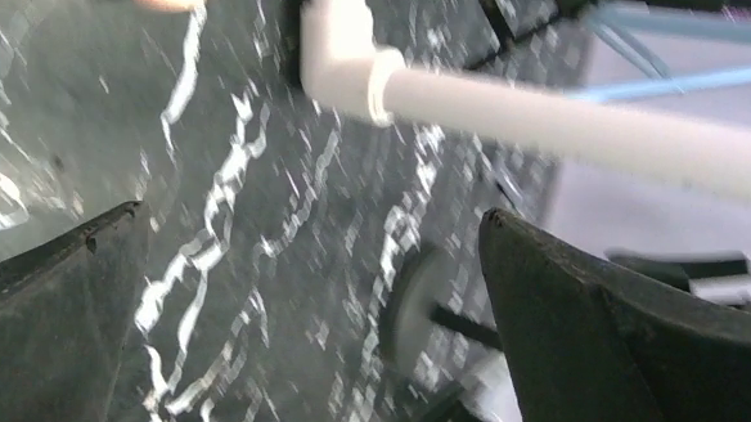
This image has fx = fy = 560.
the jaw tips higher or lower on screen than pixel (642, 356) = Higher.
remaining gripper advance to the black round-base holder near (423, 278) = 12.5 cm.
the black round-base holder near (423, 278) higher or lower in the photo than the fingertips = Lower.
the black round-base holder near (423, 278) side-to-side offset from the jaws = Right 8.7 cm.
